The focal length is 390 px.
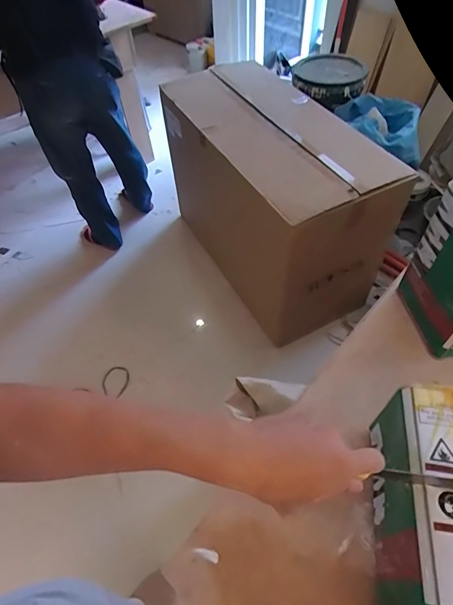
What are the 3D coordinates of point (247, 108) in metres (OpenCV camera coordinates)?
(0.068, -0.637, 1.269)

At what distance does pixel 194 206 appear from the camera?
179.5 cm

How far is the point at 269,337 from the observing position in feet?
4.93

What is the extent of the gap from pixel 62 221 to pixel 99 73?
0.90 m

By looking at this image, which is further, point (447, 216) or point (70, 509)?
point (70, 509)

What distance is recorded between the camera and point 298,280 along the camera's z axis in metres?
1.24

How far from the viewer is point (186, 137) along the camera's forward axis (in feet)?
4.63

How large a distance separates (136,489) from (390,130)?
58.11 inches

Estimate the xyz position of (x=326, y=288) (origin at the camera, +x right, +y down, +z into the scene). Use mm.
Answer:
(331, -45, 1279)

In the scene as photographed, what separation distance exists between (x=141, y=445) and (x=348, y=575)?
328mm

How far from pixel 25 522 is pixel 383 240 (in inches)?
53.05

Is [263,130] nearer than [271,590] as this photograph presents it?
No

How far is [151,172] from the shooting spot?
2.10 metres

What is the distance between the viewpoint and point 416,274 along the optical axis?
597 millimetres

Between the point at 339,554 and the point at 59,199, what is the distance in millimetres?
2077

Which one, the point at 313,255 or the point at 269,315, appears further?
the point at 269,315

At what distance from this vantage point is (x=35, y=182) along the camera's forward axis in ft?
6.72

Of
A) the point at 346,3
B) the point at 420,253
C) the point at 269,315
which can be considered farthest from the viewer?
the point at 346,3

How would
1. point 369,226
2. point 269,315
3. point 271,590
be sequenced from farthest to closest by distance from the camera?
point 269,315 > point 369,226 > point 271,590

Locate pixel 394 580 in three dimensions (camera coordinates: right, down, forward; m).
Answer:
(0.171, 0.283, 0.393)

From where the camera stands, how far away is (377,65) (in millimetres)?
1731

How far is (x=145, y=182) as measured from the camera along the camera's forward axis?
1.86 metres

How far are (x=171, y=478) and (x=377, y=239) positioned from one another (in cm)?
99.0
